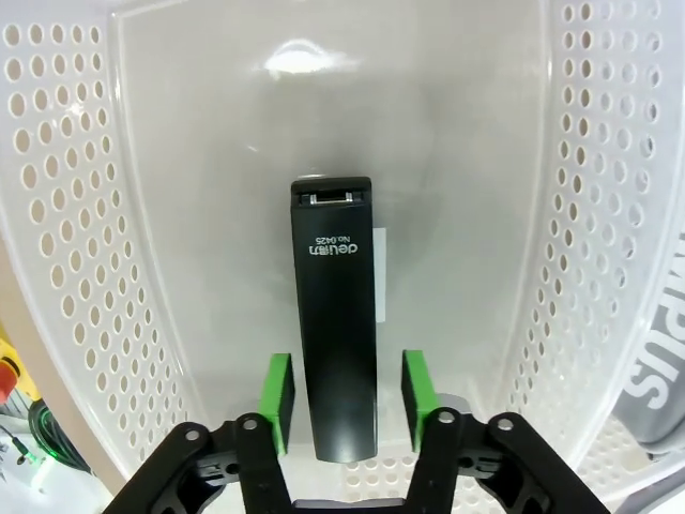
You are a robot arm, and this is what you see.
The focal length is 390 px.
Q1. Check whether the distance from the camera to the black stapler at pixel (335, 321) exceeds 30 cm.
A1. No

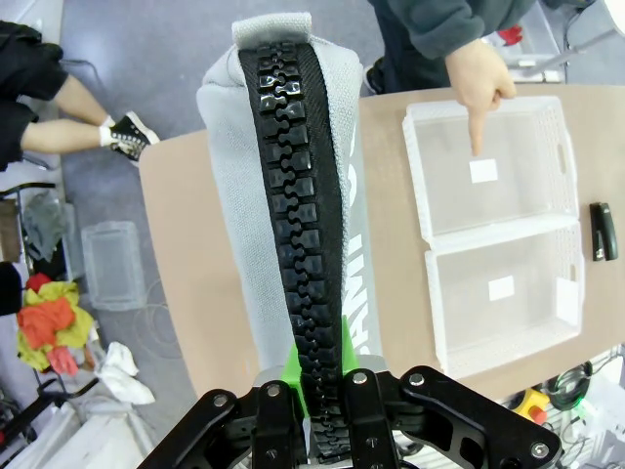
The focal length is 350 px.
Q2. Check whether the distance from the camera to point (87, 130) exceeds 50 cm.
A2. Yes

